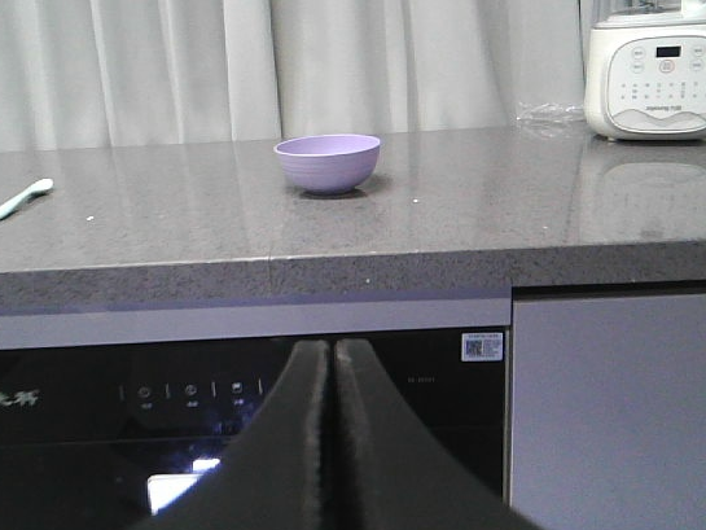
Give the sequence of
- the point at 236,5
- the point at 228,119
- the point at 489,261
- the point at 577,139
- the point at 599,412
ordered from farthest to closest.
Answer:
the point at 228,119
the point at 236,5
the point at 577,139
the point at 599,412
the point at 489,261

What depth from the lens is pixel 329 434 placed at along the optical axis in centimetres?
10.4

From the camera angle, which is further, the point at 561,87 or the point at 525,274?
the point at 561,87

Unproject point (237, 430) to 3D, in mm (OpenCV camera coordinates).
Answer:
(-120, 172, 676)

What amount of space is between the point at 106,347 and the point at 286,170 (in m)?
0.287

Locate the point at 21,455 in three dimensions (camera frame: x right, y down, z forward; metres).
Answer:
(-0.349, 0.200, 0.684)

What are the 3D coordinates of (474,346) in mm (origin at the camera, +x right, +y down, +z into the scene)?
(119, 80, 642)

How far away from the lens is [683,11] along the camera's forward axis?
897 mm

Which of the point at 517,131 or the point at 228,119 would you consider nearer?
the point at 517,131

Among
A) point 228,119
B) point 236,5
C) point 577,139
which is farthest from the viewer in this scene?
point 228,119

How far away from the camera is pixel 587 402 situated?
66.0 cm

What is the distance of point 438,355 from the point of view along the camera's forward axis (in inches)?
25.40

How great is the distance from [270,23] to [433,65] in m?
0.303

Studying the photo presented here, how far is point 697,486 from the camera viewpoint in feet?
2.293

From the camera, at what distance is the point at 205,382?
65.5 centimetres

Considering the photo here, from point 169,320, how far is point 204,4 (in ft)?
2.352

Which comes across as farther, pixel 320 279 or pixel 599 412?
pixel 599 412

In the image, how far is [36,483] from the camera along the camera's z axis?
697mm

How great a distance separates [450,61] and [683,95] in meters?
0.403

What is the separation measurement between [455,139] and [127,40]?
614 mm

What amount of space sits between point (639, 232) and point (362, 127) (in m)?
0.669

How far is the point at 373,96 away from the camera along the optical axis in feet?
3.837

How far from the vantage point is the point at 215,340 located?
638mm
